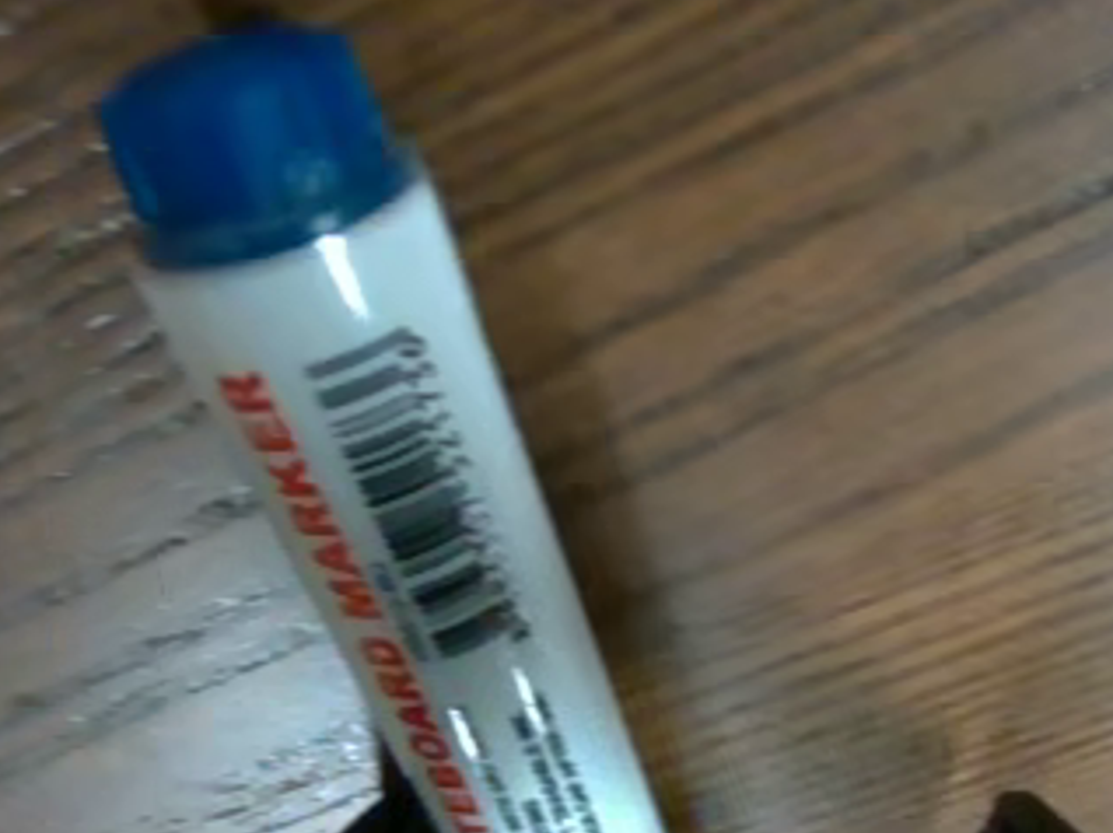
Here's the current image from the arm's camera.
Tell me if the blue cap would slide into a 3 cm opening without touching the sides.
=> yes
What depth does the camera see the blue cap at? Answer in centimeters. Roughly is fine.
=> It's 5 cm away.
